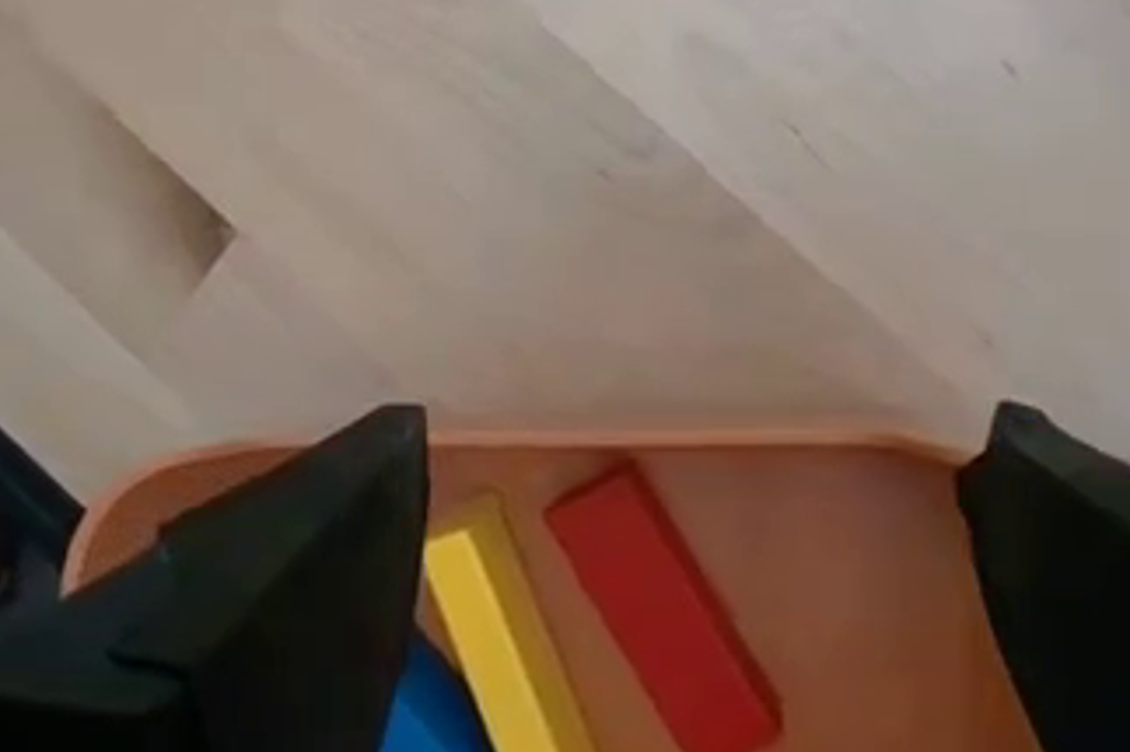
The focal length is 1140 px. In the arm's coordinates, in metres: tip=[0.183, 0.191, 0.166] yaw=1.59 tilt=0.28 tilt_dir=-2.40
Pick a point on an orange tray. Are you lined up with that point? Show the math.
Orange tray: at (911, 659)
Going straight down, the gripper lands at: (776, 217)
Error right in the image ≈ 0.037 m
Error up in the image ≈ -0.110 m
Image right, in the arm's axes = (cos(yaw), sin(yaw)) = (cos(1.59), sin(1.59)) = (-0.019, 1.000)
Image up, in the arm's axes = (-sin(yaw), cos(yaw)) = (-1.000, -0.019)
Move = error right × image right + error up × image up = 0.037 × (-0.019, 1.000) + (-0.110) × (-1.000, -0.019) = (0.109, 0.039) m
Goal = tip + move = (0.183, 0.191) + (0.109, 0.039) = (0.292, 0.230) m
Distance to move = √(0.109² + 0.039²) = 0.116 m
Lined up (within 0.02 m)? 0.116 ≥ 0.02, so no
